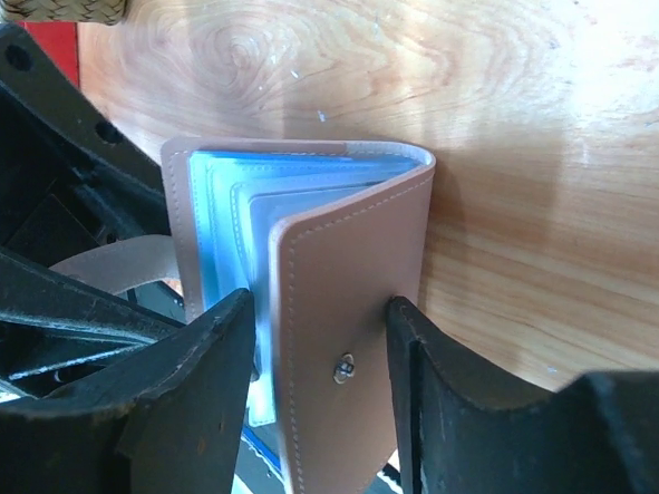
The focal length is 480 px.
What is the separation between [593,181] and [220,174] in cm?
10.3

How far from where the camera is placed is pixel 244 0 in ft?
0.64

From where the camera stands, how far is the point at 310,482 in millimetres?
143

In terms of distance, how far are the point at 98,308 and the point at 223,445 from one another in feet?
0.19

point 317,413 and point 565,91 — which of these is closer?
point 565,91

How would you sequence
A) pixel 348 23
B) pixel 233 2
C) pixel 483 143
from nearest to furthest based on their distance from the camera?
pixel 483 143 < pixel 348 23 < pixel 233 2

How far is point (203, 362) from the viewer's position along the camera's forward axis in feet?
0.31

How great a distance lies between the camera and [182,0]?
233 millimetres

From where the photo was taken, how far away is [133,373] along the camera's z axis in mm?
84

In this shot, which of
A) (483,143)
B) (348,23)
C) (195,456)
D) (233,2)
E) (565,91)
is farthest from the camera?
(233,2)

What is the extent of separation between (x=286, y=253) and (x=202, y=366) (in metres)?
0.03

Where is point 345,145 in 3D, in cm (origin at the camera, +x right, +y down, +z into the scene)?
(0.5, -3.4, 15.8)

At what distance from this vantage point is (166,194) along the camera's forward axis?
6.00 inches

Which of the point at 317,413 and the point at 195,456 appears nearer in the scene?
the point at 195,456

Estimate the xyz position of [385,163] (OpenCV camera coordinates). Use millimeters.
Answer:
(17, -26, 148)

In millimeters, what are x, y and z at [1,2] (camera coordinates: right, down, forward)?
(-164, -122, 239)

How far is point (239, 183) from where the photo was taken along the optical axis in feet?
0.46

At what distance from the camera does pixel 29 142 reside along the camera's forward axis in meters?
0.16

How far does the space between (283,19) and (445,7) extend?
7.4 centimetres

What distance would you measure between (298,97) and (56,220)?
0.10 m

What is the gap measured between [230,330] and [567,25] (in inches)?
4.19

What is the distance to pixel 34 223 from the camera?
0.543 ft

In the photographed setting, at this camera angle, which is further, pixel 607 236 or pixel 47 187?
pixel 47 187
